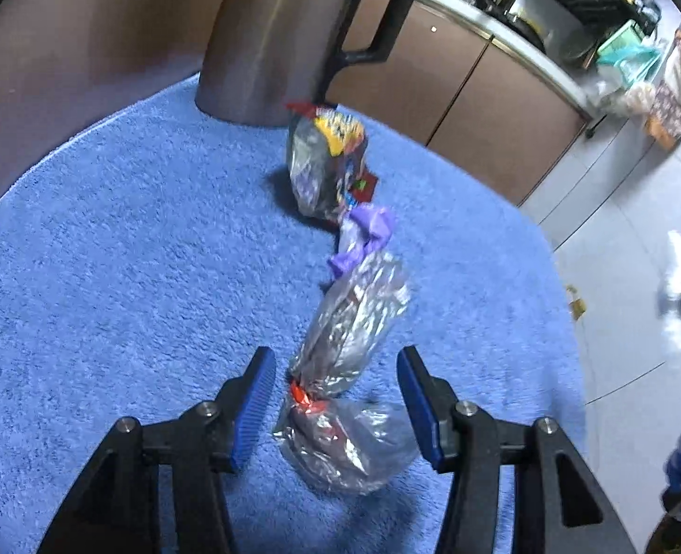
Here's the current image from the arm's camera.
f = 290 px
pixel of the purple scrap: (369, 233)
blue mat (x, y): (129, 266)
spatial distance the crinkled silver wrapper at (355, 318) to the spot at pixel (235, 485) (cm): 9.7
